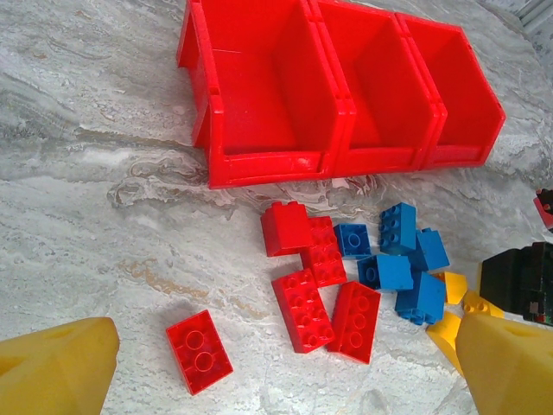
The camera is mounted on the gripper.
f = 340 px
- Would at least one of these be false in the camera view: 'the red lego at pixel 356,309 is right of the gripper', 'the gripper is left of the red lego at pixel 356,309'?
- No.
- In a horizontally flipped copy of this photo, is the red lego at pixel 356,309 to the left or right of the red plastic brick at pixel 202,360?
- Left.
